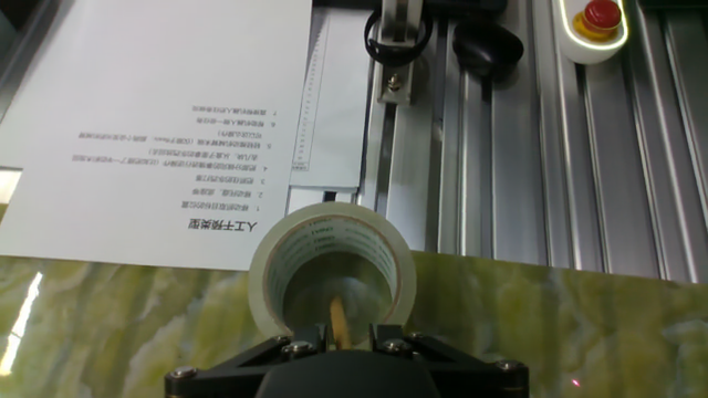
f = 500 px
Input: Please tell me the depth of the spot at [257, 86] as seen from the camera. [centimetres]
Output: Roughly 42.8 cm
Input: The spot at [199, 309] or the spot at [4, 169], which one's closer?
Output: The spot at [199, 309]
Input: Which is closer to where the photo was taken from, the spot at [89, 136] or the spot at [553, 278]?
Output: The spot at [553, 278]
